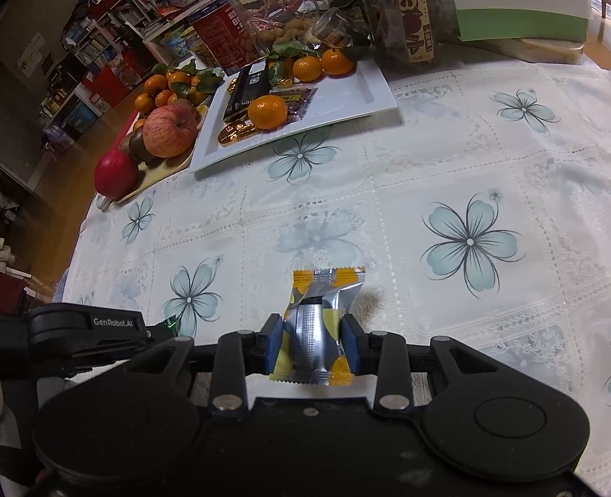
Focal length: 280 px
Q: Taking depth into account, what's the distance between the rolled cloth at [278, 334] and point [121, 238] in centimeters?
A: not found
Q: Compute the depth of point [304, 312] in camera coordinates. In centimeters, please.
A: 14.1
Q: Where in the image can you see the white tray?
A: [378, 92]
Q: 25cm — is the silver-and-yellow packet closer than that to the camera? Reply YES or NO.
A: YES
